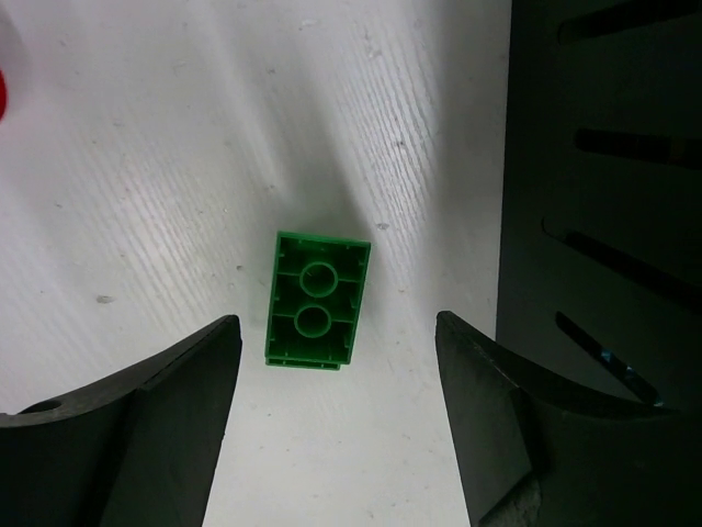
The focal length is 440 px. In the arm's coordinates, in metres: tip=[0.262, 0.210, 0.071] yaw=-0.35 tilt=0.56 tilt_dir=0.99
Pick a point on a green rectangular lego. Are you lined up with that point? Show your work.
Green rectangular lego: at (318, 269)
Where the gripper would land: (335, 312)
Error right in the image ≈ -0.006 m
Error up in the image ≈ 0.016 m
Image right, in the arm's axes = (cos(yaw), sin(yaw)) = (cos(-0.35), sin(-0.35)) = (0.939, -0.343)
Image up, in the arm's axes = (-sin(yaw), cos(yaw)) = (0.343, 0.939)
Move = error right × image right + error up × image up = -0.006 × (0.939, -0.343) + 0.016 × (0.343, 0.939) = (0.000, 0.017) m
New position = tip + move = (0.262, 0.210) + (0.000, 0.017) = (0.262, 0.227) m
Length of the move = √(0.000² + 0.017²) = 0.017 m
Lined up (within 0.02 m)? 0.017 < 0.02, so yes
